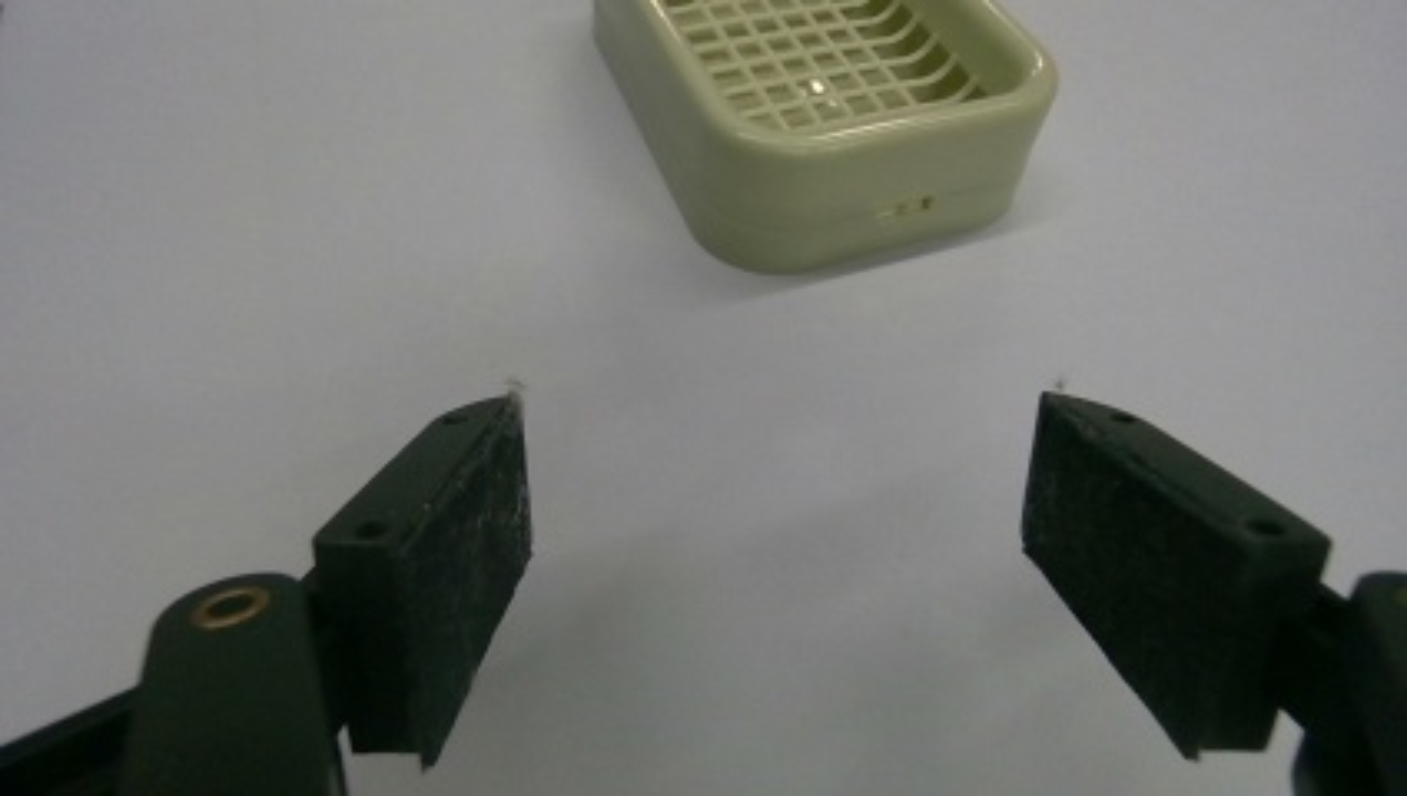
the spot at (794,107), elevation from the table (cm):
1.7
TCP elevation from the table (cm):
2.4
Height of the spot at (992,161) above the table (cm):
2.1
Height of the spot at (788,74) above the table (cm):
1.7
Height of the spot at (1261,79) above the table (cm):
0.0
